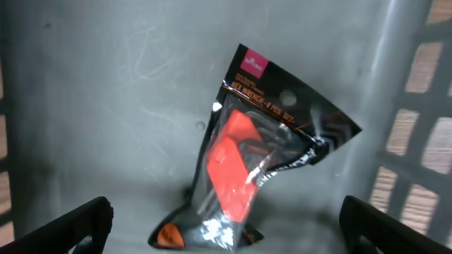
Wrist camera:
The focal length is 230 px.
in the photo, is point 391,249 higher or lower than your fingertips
Lower.
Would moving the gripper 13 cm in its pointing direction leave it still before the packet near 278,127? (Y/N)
N
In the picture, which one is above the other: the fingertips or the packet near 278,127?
The packet near 278,127.
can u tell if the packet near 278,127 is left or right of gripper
Right.
